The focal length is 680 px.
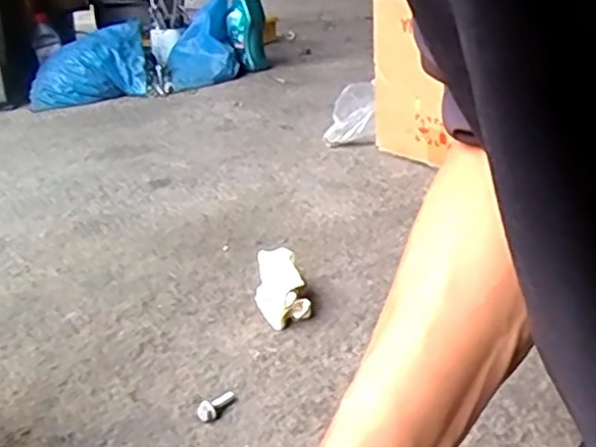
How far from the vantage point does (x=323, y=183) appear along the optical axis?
1023 mm

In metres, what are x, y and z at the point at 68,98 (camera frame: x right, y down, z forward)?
(-0.545, -0.297, 1.591)

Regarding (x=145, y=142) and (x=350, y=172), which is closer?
(x=350, y=172)

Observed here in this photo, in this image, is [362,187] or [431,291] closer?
[431,291]

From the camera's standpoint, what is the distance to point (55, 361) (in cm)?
63.5

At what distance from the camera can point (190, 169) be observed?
1125 millimetres

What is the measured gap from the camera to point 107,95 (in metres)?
1.62

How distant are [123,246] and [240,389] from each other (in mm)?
350

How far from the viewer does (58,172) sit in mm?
1159

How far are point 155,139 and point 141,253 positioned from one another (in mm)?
515

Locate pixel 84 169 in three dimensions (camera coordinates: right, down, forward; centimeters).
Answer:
(-37.2, -9.3, 117.1)

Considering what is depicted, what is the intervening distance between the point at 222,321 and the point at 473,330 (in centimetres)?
41.6

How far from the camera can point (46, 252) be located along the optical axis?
0.86m

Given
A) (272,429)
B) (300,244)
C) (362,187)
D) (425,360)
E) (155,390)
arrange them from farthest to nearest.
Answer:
(362,187) > (300,244) > (155,390) > (272,429) > (425,360)

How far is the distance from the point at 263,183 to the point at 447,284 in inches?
29.60

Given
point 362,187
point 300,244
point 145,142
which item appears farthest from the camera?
point 145,142

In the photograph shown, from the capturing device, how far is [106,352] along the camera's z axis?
642mm

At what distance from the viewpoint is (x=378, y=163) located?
1.07 m

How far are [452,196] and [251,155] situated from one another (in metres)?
0.86

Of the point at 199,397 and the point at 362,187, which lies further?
the point at 362,187

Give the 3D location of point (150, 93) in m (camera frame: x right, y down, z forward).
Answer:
(-0.356, -0.314, 1.624)

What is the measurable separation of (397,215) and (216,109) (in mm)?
694

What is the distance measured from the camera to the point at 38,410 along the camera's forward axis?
573 millimetres
